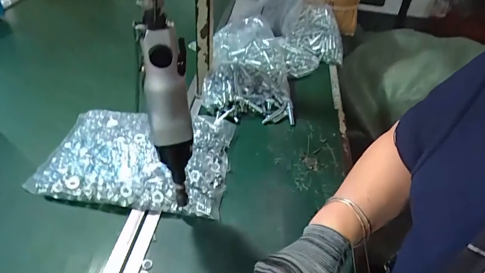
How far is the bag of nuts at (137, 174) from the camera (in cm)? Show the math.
Edges: (22, 184), (219, 210)
True span ≈ 31.2 cm
Span in the image = √((219 - 22)² + (210 - 184)²) = 199 px
Focal length ≈ 340 px
Distance = focal length × true span / span in the image = 340 × 31.2 / 199 = 53.3 cm
